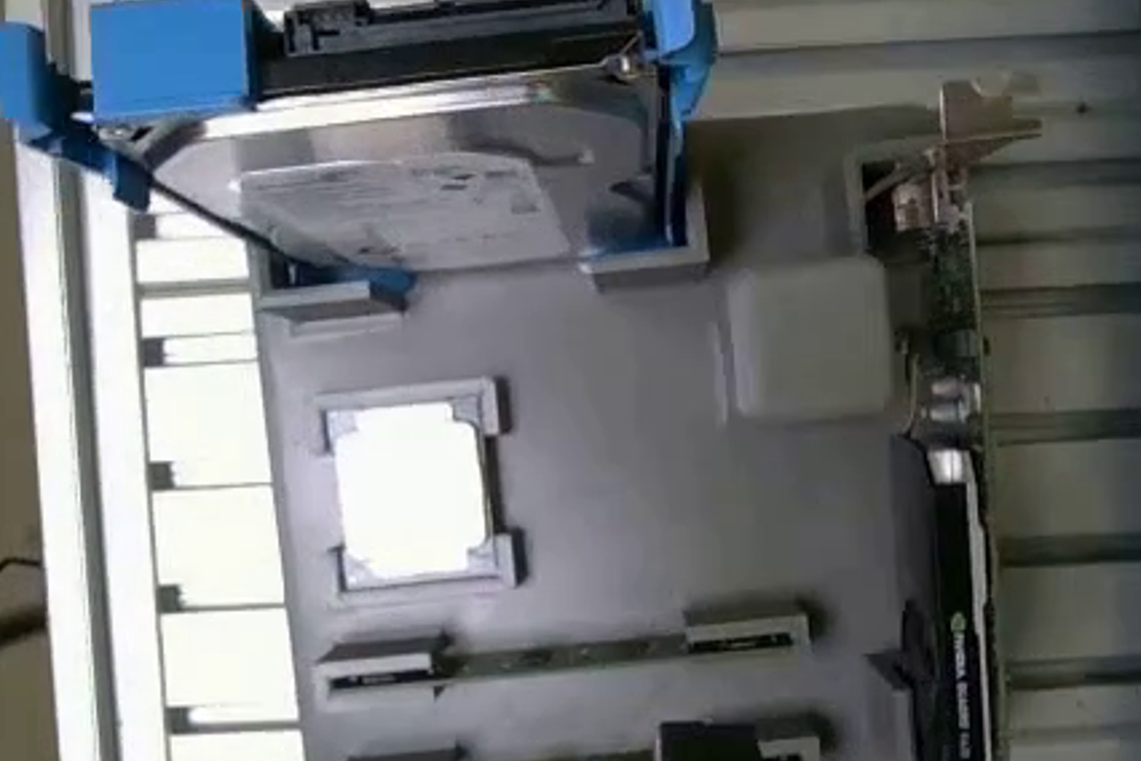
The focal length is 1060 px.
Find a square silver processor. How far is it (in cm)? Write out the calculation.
Position in the image: (408, 446)
Edge pixels: (408, 386), (429, 586)
Apparent span = sqrt((429 - 408)^2 + (586 - 386)^2) = 201 px
True span: about 6.0 cm
Depth = focal length * true span / apparent span = 1060 * 6.0 / 201 = 31.6 cm
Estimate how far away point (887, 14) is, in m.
0.329
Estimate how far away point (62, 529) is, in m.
0.337
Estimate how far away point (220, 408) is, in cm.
33.5
